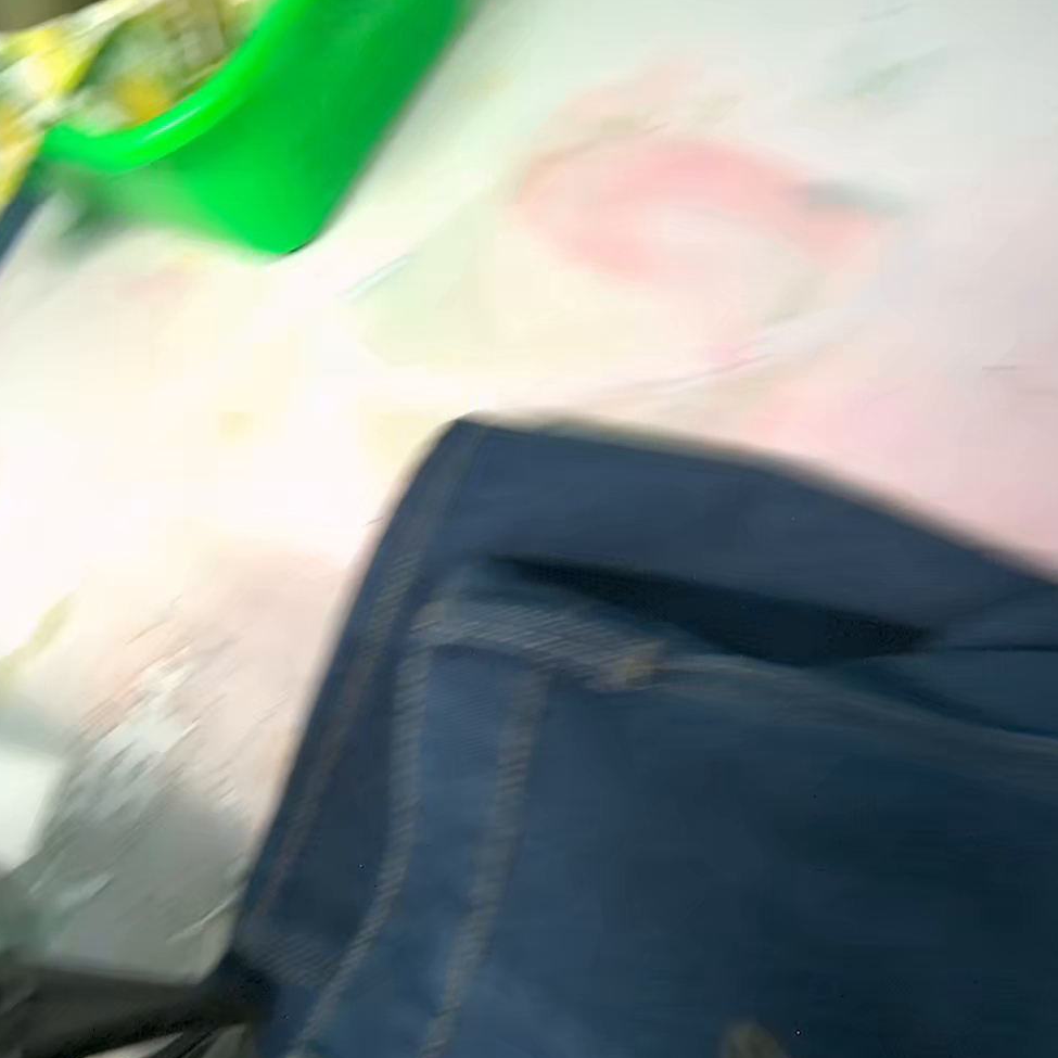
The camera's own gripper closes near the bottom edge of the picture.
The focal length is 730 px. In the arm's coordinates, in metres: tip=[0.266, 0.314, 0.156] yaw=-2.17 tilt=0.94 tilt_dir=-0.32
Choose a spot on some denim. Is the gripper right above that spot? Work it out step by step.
Denim: at (725, 759)
Where the gripper would land: (603, 1024)
Error right in the picture ~ 0.033 m
Error up in the picture ~ 0.053 m
Picture right, in the arm's axes = (cos(yaw), sin(yaw)) = (cos(-2.17), sin(-2.17)) = (-0.564, -0.826)
Picture up, in the arm's axes = (-sin(yaw), cos(yaw)) = (0.826, -0.564)
Move = error right * picture right + error up * picture up = 0.033 * (-0.564, -0.826) + 0.053 * (0.826, -0.564) = (0.025, -0.057) m
New position = tip + move = (0.266, 0.314) + (0.025, -0.057) = (0.291, 0.257) m
Length of the move = sqrt(0.025**2 + (-0.057)**2) = 0.062 m
Lined up (within 0.02 m)? 0.062 >= 0.02, so no
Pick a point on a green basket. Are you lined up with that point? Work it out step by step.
Green basket: at (240, 166)
Where the gripper would land: (603, 1024)
Error right in the picture ~ -0.147 m
Error up in the picture ~ 0.334 m
Picture right, in the arm's axes = (cos(yaw), sin(yaw)) = (cos(-2.17), sin(-2.17)) = (-0.564, -0.826)
Picture up, in the arm's axes = (-sin(yaw), cos(yaw)) = (0.826, -0.564)
Move = error right * picture right + error up * picture up = -0.147 * (-0.564, -0.826) + 0.334 * (0.826, -0.564) = (0.359, -0.067) m
New position = tip + move = (0.266, 0.314) + (0.359, -0.067) = (0.625, 0.247) m
Length of the move = sqrt(0.359**2 + (-0.067)**2) = 0.365 m
Lined up (within 0.02 m)? 0.365 >= 0.02, so no
